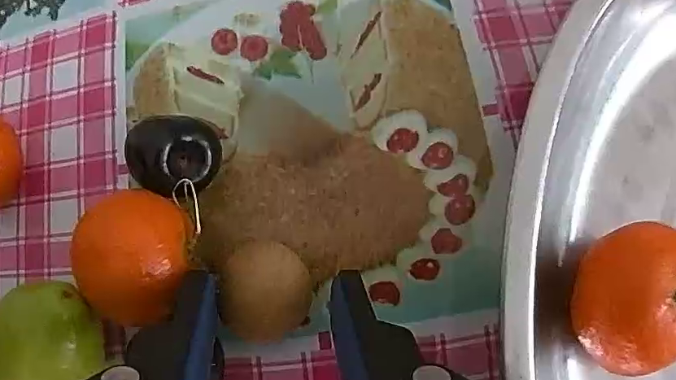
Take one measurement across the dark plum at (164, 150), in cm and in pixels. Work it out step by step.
True size ~ 2.8 cm
Edge pixels: (126, 135), (217, 172)
Size in pixels = sqrt((217 - 126)**2 + (172 - 135)**2) = 98 px
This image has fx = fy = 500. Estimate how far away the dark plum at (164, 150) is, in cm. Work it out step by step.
Depth = focal length * true size / size in pixels = 500 * 2.8 / 98 = 14.3 cm
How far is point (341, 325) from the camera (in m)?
0.101
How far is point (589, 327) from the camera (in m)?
0.101
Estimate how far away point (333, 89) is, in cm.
15.4
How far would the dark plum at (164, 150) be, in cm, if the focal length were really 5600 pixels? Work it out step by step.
Depth = focal length * true size / size in pixels = 5600 * 2.8 / 98 = 160.0 cm
